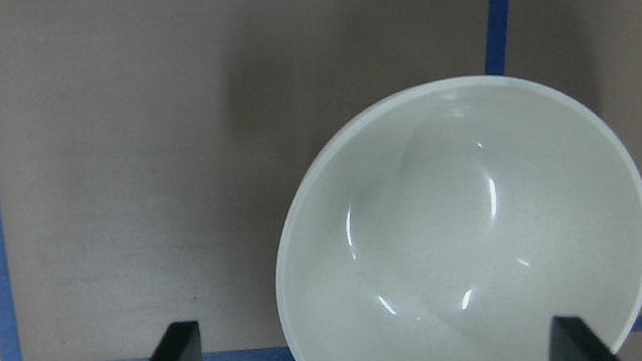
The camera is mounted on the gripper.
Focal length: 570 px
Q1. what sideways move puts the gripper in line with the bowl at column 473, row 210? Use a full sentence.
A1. The left/right displacement of the bowl at column 473, row 210 relative to the tool tip is 6.0 cm to the right.

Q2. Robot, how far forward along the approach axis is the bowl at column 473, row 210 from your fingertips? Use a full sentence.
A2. Along where the gripper points, the separation between its tips and the bowl at column 473, row 210 is 12.8 cm.

